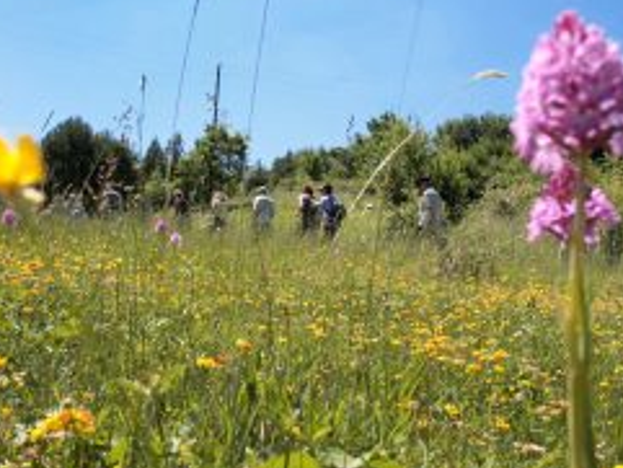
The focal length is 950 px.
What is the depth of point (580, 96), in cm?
29.7
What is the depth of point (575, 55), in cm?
29.8
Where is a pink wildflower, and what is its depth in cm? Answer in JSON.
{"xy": [577, 99], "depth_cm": 29.7}
